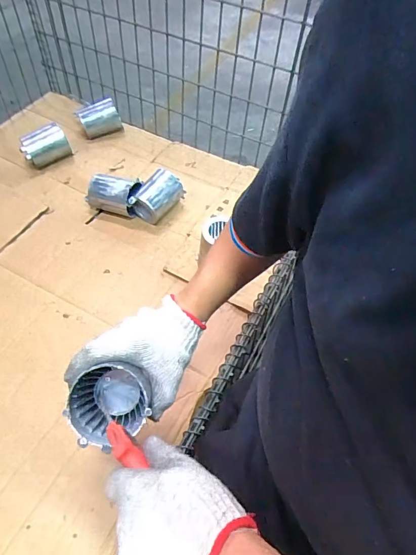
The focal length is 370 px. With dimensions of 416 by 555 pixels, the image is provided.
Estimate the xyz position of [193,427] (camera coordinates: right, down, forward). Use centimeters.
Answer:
(-2.2, 22.9, 57.1)

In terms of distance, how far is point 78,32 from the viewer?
108.5 centimetres

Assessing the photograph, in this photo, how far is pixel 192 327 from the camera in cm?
47.3

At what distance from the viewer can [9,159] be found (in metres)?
1.085

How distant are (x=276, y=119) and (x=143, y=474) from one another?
909 mm

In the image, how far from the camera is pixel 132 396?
484 millimetres

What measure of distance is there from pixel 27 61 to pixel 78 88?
0.550 ft

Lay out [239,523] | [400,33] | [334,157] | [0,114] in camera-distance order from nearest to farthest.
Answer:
[400,33] → [334,157] → [239,523] → [0,114]

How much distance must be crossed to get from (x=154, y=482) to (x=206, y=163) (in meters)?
0.944

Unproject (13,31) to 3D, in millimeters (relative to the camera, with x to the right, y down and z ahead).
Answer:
(-579, -733, 1108)

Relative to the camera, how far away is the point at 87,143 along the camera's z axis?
114.9cm

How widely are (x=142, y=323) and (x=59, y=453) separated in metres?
0.316

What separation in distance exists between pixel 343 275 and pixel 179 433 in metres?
0.503

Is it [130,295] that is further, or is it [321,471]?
[130,295]

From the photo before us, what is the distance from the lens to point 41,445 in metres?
0.627

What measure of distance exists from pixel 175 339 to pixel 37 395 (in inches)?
14.58

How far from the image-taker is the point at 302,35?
2.595 feet

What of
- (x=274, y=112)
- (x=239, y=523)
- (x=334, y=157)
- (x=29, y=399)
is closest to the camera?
(x=334, y=157)

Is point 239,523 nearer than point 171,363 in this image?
Yes

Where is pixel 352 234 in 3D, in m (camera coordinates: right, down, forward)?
(0.091, -0.027, 0.235)

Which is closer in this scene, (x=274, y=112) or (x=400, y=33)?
(x=400, y=33)

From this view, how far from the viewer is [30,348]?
728 mm

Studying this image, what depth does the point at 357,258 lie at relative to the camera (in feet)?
0.764
